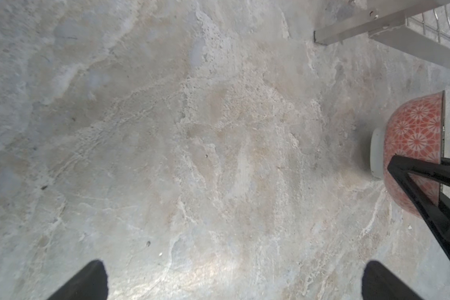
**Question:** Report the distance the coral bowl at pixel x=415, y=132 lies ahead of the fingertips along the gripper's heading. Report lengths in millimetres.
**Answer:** 131 mm

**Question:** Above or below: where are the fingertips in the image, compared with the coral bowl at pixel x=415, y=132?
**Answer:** below

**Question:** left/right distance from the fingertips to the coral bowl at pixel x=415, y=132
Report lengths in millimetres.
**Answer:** right by 150 mm

